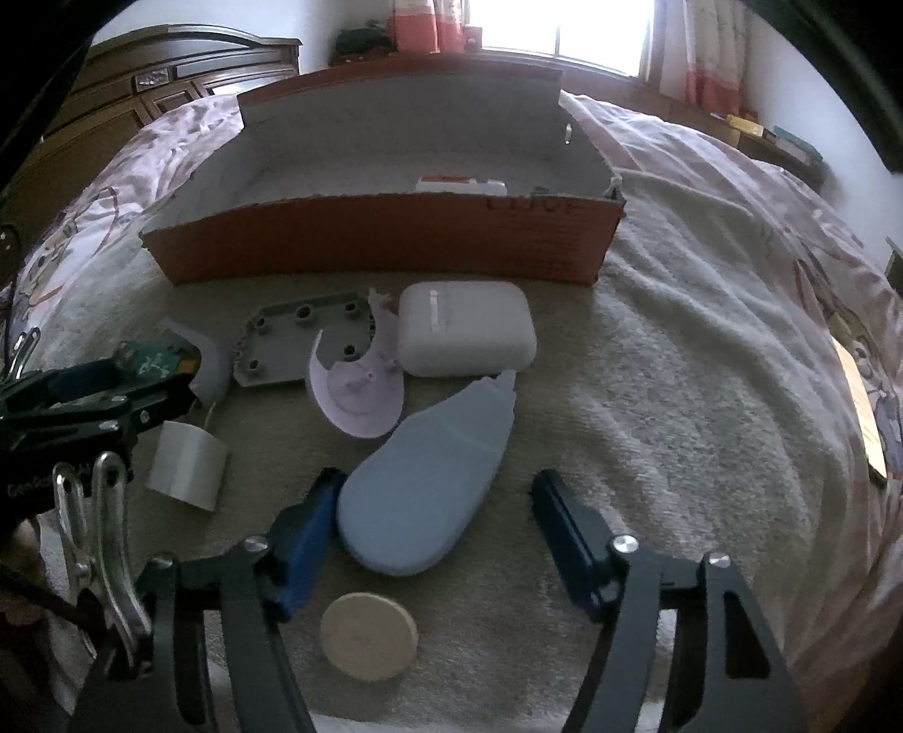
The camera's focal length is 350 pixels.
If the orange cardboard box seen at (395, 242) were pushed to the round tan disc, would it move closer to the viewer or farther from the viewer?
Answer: closer
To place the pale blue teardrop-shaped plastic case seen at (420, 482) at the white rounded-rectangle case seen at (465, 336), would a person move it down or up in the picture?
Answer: up
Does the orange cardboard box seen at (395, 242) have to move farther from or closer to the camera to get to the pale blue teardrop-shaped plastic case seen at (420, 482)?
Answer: closer
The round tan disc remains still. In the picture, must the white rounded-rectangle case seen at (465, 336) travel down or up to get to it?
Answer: down
